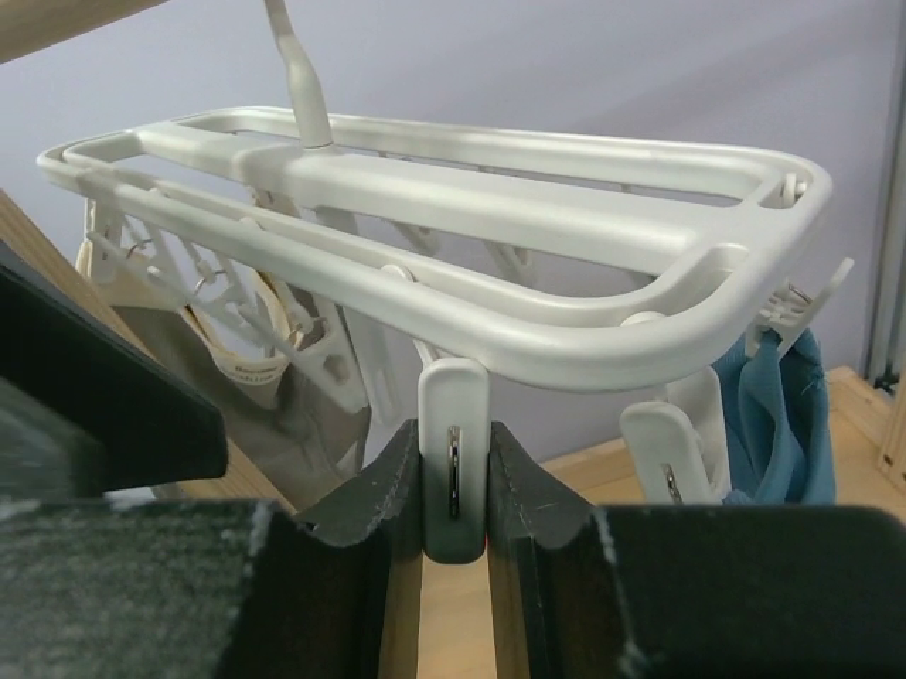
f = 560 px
**Question:** How much jaw opening does the white clip near <455, 385> require in millimeters? Roughly is fine. Tell me briefly.
**Answer:** The white clip near <455, 385> has a width of 15 mm.

